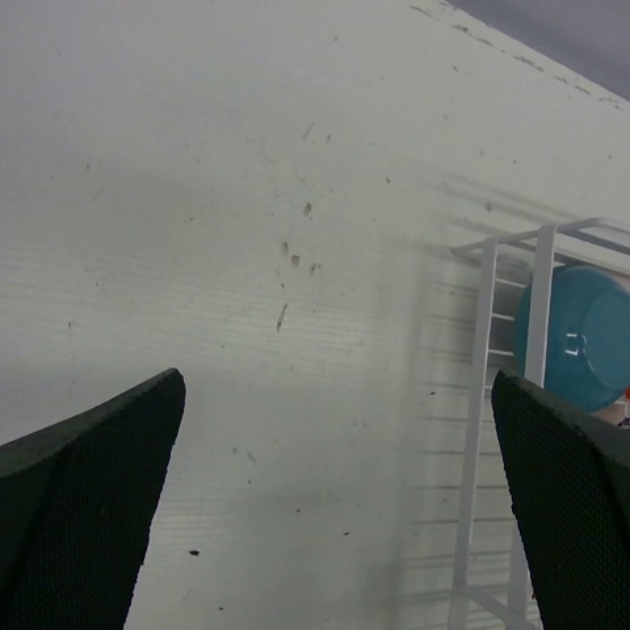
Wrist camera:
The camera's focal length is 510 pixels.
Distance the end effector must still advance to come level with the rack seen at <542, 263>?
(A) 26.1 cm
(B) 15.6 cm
(B)
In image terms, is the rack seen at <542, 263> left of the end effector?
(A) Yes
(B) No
(B)
